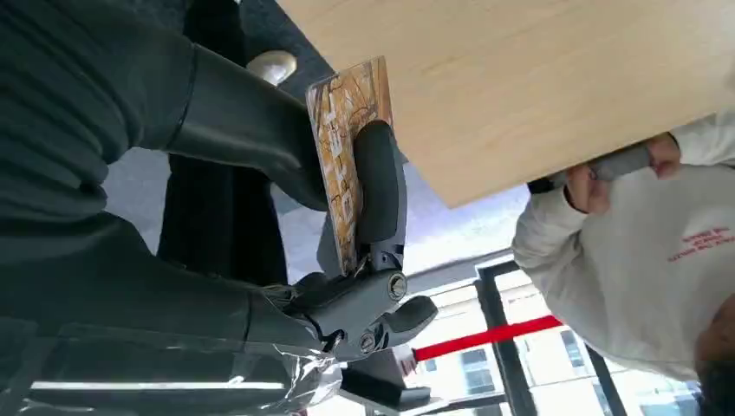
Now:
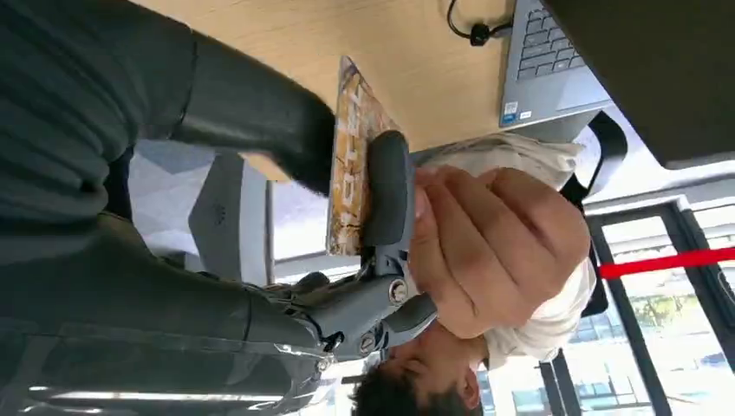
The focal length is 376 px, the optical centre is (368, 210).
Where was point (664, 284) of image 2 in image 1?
out of view
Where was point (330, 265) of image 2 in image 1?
[432, 285]
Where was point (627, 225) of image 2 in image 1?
out of view
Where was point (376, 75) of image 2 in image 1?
[611, 65]
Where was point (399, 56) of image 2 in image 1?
[649, 35]
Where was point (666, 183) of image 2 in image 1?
out of view
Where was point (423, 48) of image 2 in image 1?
[685, 18]
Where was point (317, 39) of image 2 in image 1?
[563, 33]
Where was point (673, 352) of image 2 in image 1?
out of view
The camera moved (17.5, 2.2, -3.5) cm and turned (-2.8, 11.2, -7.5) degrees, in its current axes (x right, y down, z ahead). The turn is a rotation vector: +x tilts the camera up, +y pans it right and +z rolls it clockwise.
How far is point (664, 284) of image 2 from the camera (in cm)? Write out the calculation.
In image 1: out of view, so can't triangulate
Depth ≈ 281.2 cm
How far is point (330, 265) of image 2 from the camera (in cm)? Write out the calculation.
In image 1: (432, 285)
Lens distortion: small
Corrected for the turn = (432, 285) rotated by (2.8, -11.2, 7.5) degrees = (349, 268)
Shift in x = 349 − 330 = 19 px
Pixels from centre = 349 − 368 = -19 px
Depth = (focal length × move right − pixels from centre × move ahead) ÷ shift = (376 × 17.5 − (-19) × (-3.5)) ÷ 19 = (6580 − 66.5) ÷ 19 = 6513.5 ÷ 19 = 342.8 cm
